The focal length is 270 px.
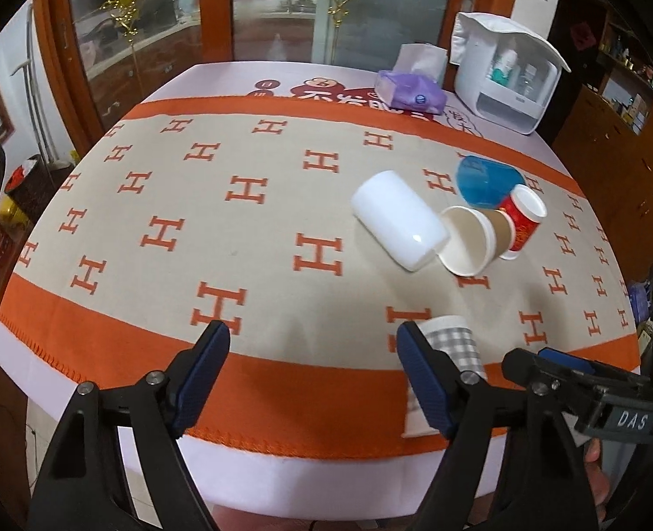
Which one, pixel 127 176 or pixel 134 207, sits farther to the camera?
pixel 127 176

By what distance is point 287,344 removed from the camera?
21.4cm

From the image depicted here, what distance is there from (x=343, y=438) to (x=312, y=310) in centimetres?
11.4

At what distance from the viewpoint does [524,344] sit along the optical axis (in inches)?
9.15

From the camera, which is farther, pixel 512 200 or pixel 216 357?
pixel 512 200

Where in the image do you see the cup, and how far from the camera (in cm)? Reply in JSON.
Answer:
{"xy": [451, 342], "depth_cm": 17.1}

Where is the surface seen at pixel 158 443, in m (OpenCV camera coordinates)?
(-0.042, 0.046, 0.047)

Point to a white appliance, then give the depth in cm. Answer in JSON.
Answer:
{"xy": [503, 72], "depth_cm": 41.9}

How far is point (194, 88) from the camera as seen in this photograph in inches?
17.92

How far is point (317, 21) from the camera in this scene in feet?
1.672

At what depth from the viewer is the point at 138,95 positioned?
99.9cm

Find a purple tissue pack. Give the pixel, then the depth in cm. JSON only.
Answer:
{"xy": [408, 92], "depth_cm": 43.8}

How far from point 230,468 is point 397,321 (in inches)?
7.59

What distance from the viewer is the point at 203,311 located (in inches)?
8.57

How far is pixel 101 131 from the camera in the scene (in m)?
0.756

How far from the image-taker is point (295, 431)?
0.177 m

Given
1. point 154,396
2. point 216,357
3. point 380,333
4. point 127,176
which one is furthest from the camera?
point 127,176

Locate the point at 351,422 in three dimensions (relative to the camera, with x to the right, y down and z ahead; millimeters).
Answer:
(21, 125, 186)

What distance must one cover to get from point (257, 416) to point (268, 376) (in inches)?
1.39

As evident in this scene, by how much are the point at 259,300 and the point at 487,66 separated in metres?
0.696
